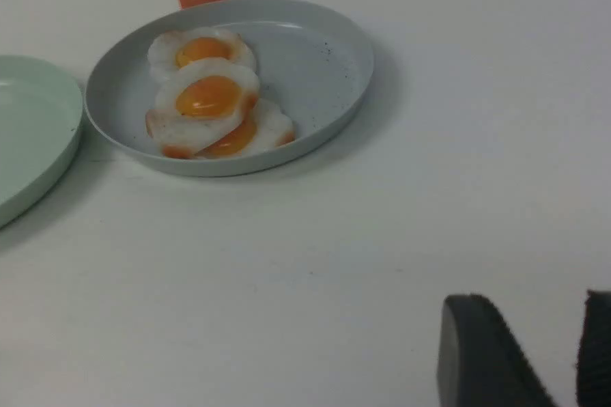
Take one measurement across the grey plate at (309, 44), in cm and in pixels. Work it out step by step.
True size ≈ 18.2 cm
Edge pixels: (87, 113), (372, 61)
Size in pixels = sqrt((372 - 87)^2 + (113 - 61)^2) = 290 px
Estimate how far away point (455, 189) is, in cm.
32.5
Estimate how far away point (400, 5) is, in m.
0.472
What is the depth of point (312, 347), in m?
0.266
